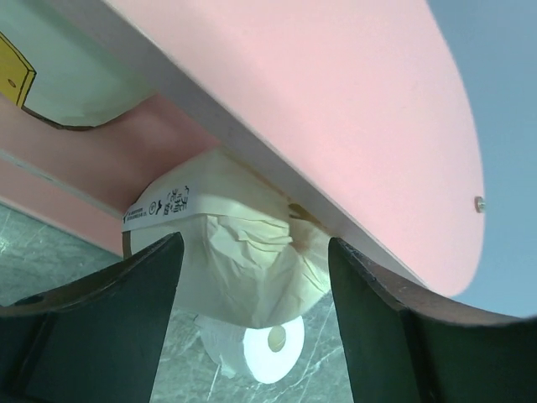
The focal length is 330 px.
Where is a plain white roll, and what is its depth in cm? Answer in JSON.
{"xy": [263, 354], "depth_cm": 41.9}
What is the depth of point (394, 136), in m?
0.157
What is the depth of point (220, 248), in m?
0.145
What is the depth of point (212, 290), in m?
0.158
